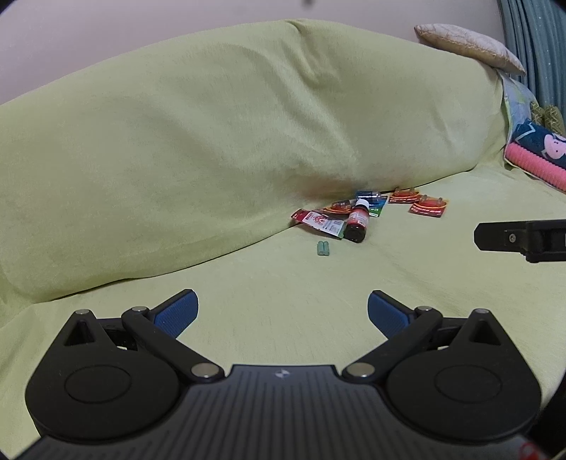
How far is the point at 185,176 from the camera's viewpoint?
460 mm

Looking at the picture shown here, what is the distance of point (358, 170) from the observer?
0.628 metres

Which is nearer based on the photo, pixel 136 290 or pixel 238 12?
pixel 136 290

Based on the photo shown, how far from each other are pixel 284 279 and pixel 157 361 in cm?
38.2

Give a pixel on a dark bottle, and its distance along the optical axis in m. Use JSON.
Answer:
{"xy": [356, 222], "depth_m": 0.527}

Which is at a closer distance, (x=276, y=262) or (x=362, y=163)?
(x=276, y=262)

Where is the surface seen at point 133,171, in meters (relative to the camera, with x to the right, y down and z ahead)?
(-0.274, -0.109, 0.418)

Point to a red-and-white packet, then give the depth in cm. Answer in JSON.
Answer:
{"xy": [320, 221], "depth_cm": 58.4}

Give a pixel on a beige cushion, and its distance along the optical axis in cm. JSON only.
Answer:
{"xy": [470, 44], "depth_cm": 63.7}

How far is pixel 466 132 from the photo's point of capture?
692 millimetres

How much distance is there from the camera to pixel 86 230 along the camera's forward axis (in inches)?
15.99

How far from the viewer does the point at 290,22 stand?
1.547 ft

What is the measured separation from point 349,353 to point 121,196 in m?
0.451

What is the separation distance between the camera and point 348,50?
1.616 feet

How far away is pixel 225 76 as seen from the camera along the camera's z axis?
448mm

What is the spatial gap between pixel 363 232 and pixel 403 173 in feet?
0.902

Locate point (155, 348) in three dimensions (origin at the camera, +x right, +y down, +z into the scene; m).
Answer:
(-0.040, 0.036, 0.070)

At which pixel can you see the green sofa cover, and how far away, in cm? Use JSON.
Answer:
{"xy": [212, 141], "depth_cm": 46.3}

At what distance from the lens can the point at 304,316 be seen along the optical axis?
14.17 inches

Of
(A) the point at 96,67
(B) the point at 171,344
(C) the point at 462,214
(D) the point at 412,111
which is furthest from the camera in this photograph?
(D) the point at 412,111

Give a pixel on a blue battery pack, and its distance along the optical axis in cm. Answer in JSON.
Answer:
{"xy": [370, 196], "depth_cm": 63.9}

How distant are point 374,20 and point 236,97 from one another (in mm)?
778
